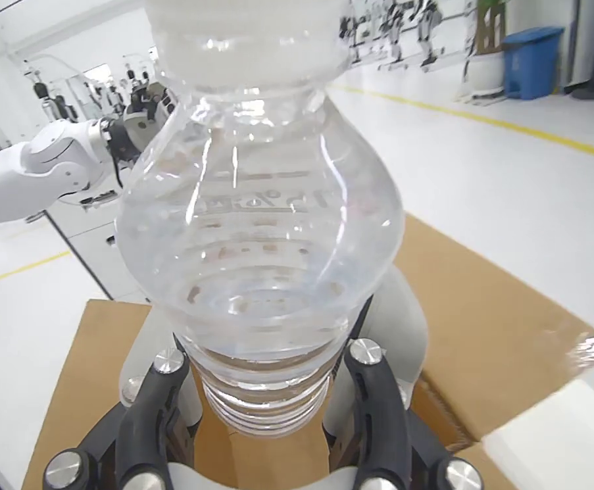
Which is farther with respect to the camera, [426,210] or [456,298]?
[426,210]

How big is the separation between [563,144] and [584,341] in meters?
2.541

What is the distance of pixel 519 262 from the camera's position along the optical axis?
1435mm

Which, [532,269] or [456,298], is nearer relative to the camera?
[456,298]

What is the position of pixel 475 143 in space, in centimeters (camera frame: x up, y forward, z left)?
(69.9, 243.6, -126.9)

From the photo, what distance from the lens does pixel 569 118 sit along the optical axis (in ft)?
8.057

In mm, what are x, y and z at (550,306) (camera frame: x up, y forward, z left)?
(-52, 270, -204)

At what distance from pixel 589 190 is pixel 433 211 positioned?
0.772 meters

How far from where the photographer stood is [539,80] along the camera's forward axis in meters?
2.826

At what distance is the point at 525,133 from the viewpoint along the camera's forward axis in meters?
2.397

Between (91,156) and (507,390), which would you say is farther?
(91,156)

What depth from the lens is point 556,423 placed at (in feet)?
1.224

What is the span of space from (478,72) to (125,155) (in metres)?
3.505

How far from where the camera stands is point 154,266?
0.078 m

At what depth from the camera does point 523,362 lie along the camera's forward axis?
0.820ft

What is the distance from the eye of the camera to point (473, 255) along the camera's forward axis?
34.2cm

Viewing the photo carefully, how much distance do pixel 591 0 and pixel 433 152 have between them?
1680 mm

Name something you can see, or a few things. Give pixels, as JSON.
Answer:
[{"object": "bottle", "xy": [258, 232]}]
